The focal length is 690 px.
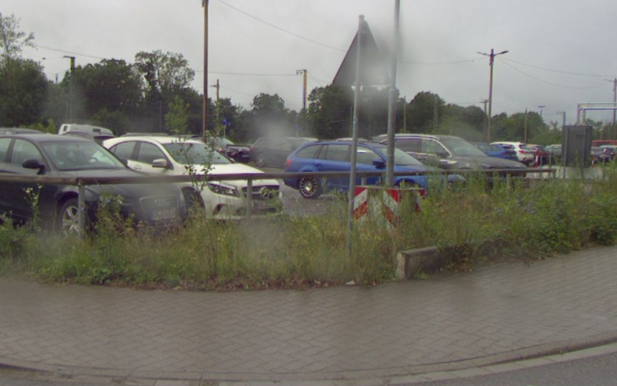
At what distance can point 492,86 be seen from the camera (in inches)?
2172

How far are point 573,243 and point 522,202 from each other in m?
1.90

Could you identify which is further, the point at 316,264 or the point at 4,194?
the point at 4,194

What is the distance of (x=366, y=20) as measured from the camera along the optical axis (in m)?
8.23

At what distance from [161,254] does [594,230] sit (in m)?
7.08

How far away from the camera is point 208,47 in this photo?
1239 inches

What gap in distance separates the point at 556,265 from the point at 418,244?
253cm

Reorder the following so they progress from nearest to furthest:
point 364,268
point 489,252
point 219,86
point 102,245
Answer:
point 102,245
point 364,268
point 489,252
point 219,86

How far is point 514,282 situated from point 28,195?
563 cm

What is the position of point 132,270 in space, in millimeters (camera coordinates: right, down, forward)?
(-1905, 810, 7256)

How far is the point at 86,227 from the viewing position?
8.70 m

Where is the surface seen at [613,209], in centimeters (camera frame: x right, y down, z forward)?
(558, 26, 1421)

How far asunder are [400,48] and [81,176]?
18.0ft

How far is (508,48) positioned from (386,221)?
1899 inches

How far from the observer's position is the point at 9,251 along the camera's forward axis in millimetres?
7437

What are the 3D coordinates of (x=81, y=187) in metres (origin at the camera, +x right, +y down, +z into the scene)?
(-2.72, -0.06, 7.96)

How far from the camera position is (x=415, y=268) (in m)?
8.12

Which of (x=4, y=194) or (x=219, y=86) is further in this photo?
(x=219, y=86)

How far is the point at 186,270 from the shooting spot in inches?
292

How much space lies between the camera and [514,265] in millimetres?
9167

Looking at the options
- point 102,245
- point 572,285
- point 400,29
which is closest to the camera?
point 102,245

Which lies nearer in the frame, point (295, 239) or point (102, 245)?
point (102, 245)

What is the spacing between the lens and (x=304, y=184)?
17.4 m
